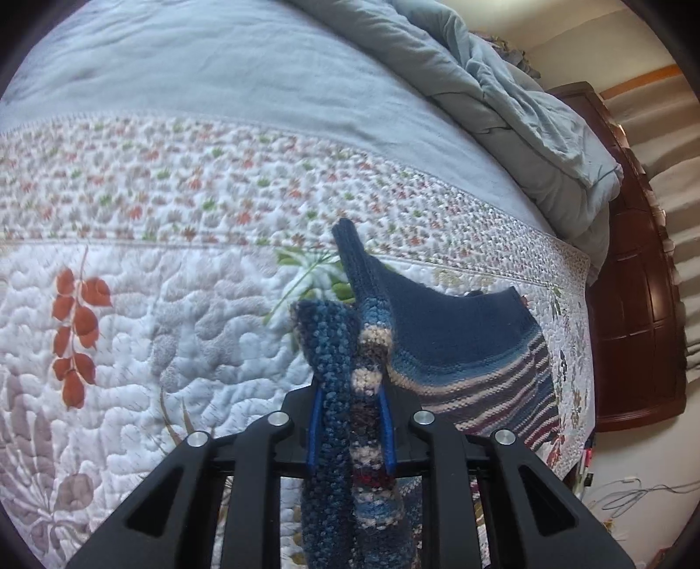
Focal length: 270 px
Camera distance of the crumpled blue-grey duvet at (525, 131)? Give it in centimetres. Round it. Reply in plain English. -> The range from the camera to the crumpled blue-grey duvet at (525, 131) is 47cm.
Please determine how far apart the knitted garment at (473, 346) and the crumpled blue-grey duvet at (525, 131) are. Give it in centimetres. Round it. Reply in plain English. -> Going straight from the knitted garment at (473, 346) to the crumpled blue-grey duvet at (525, 131) covers 59cm.
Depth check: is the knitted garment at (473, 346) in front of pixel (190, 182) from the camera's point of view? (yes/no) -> No.
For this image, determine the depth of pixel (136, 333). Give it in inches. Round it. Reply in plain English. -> Measured from the camera, pixel (136, 333) is 6in away.
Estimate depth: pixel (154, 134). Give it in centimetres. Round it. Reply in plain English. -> In camera coordinates, pixel (154, 134) has a depth of 18cm.
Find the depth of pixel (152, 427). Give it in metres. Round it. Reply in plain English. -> The z-distance from the camera to pixel (152, 427) is 0.13m.
